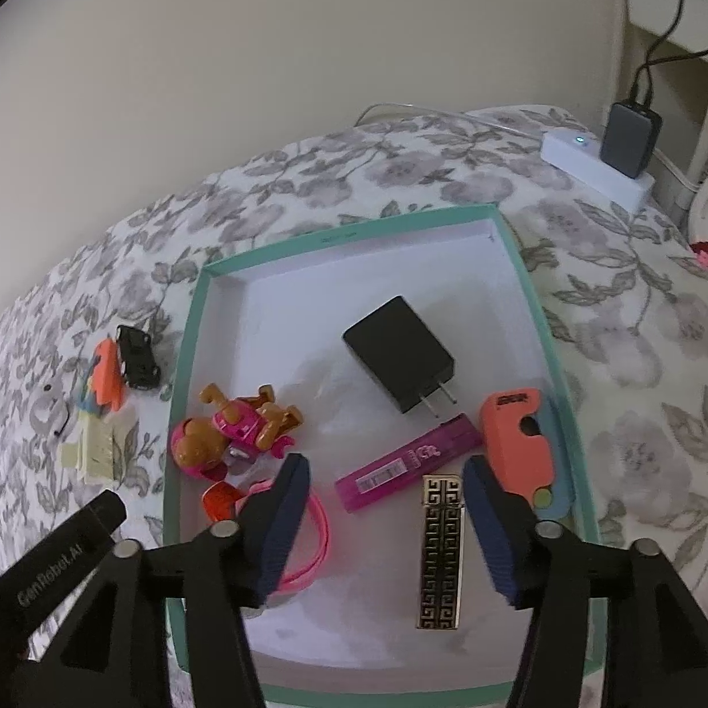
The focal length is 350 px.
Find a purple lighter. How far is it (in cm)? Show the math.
Location: (457, 436)
Edge pixels: (341, 499), (474, 427)
Span in pixels = √((474 - 341)² + (499 - 427)²) = 151 px
Physical span ≈ 8.0 cm
Distance from the camera = focal length · physical span / span in pixels = 350 · 8.0 / 151 = 18.5 cm
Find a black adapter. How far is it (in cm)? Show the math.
Location: (397, 348)
Edge pixels: (379, 384), (435, 337)
Span in pixels = √((435 - 379)² + (384 - 337)²) = 73 px
Physical span ≈ 3.9 cm
Distance from the camera = focal length · physical span / span in pixels = 350 · 3.9 / 73 = 18.7 cm
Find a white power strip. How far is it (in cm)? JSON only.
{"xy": [569, 149], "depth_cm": 25.5}
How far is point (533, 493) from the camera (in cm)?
15.2
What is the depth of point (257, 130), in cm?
37.2
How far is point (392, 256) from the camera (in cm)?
25.4
